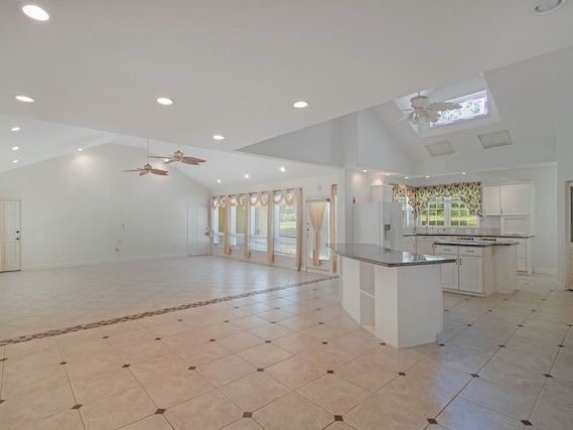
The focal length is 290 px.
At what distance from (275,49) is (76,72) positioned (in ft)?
5.49

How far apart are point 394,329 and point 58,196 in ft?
33.2

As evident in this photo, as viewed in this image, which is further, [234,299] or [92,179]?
[92,179]

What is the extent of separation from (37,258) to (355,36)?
10.5 m

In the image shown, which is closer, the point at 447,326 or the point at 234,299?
the point at 447,326

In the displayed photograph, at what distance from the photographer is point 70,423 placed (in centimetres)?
206

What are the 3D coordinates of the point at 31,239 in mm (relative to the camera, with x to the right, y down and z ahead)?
(-7519, 711, 8367)

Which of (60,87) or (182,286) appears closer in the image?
(60,87)

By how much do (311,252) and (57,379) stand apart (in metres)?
6.50

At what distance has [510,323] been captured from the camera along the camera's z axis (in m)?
4.16

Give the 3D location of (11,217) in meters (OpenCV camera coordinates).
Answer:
(-7.85, 0.06, 8.07)

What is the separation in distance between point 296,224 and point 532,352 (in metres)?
6.11

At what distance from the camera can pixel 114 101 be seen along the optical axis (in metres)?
2.97

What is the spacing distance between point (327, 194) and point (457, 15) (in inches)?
250

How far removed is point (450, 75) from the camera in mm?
2566

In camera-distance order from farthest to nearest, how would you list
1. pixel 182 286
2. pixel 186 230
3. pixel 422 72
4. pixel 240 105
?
pixel 186 230 → pixel 182 286 → pixel 240 105 → pixel 422 72

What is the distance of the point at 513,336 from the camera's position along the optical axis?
3.70 meters

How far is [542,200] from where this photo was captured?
763 centimetres

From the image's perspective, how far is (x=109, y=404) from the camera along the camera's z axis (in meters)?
2.29

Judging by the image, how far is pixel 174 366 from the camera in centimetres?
292

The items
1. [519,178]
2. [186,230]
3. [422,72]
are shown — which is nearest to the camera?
[422,72]

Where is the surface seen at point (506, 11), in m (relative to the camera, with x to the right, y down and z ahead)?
(1.27, -1.18, 1.77)

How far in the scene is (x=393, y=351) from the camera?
3.30 metres
